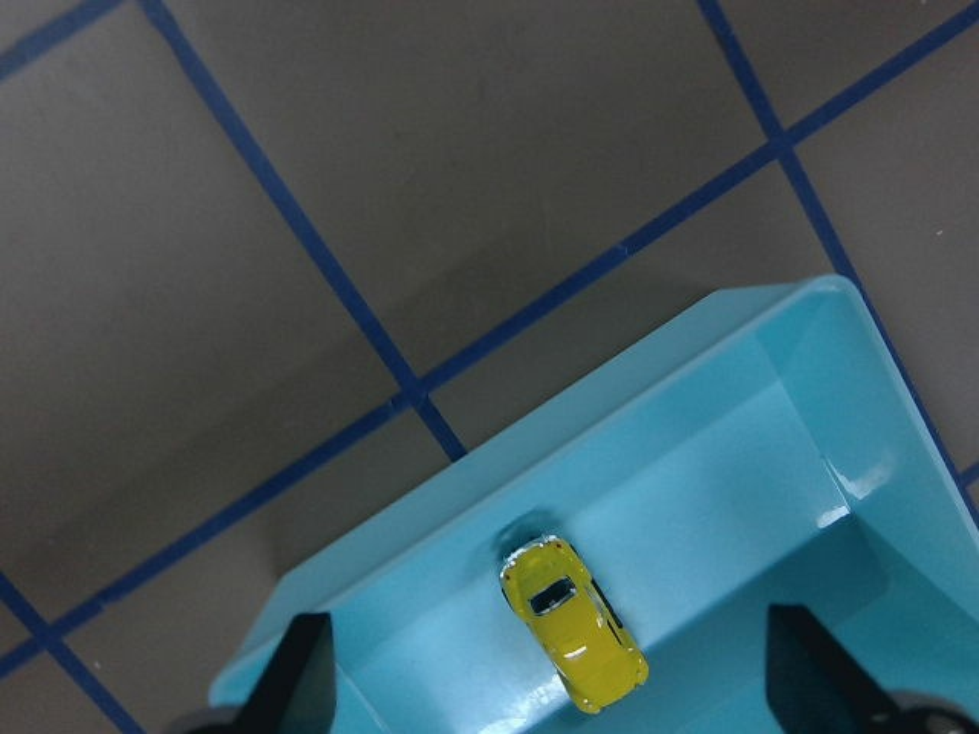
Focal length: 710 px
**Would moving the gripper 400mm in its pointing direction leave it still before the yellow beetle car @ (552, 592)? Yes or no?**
no

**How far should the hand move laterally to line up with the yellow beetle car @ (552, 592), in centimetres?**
I'd say 2.0cm to the right.

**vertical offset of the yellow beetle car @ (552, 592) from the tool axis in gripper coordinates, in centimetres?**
Move the gripper 8.7cm down.

